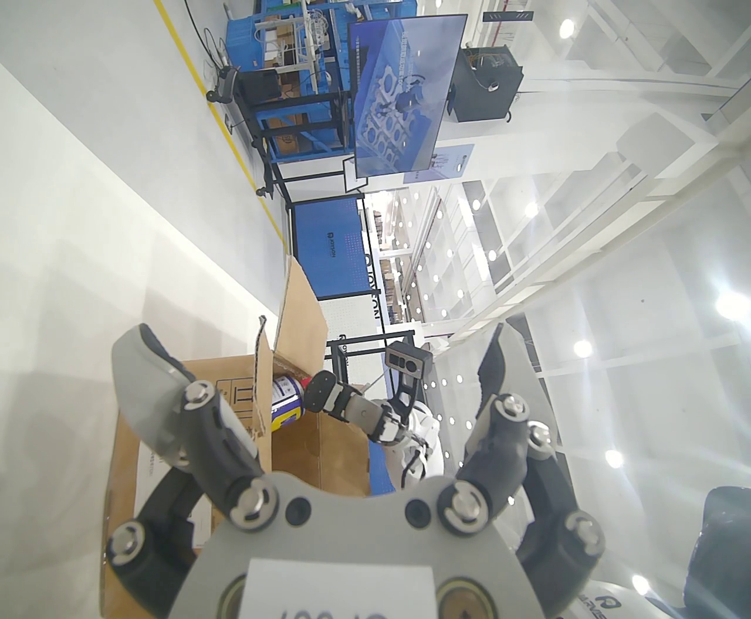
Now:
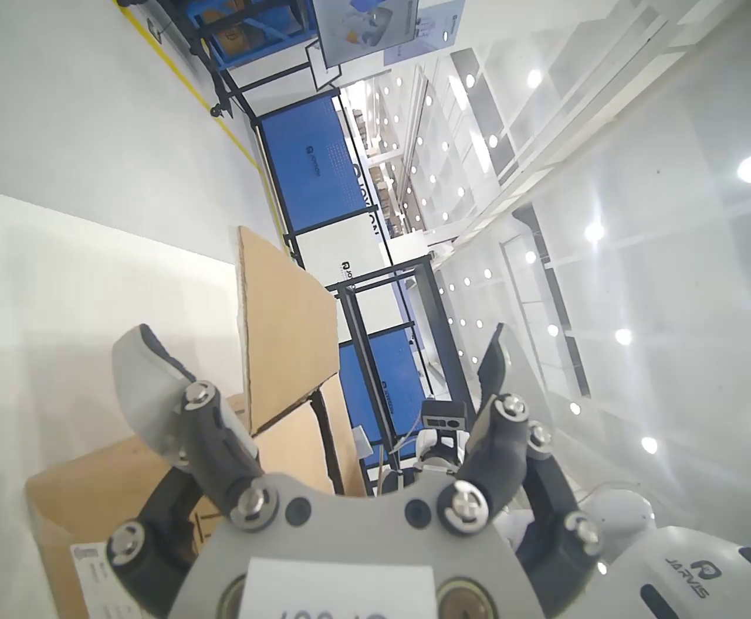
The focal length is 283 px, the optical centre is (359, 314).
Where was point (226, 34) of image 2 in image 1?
[283, 138]
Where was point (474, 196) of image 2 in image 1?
[472, 299]
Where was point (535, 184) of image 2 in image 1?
[528, 297]
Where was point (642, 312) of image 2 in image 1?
[630, 432]
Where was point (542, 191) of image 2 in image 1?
[534, 305]
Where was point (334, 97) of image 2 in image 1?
[359, 199]
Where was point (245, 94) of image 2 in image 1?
[287, 184]
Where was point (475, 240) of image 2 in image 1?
[470, 340]
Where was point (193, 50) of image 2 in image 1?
[254, 144]
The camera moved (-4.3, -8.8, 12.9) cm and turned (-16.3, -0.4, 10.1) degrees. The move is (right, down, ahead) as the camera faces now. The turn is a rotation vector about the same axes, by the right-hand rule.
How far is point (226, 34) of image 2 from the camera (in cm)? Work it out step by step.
Match in image 1: (283, 138)
Lens distortion: too large to triangulate
Estimated depth ≈ 219.6 cm
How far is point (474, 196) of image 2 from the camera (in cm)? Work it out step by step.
Match in image 1: (472, 299)
Lens distortion: small
With the camera's turn undone = (472, 299) rotated by (16.3, 0.4, -10.1) degrees = (470, 193)
Parallax in x = 470 - 474 = -4 px, too small to triangulate
Estimated depth ≈ 502.4 cm
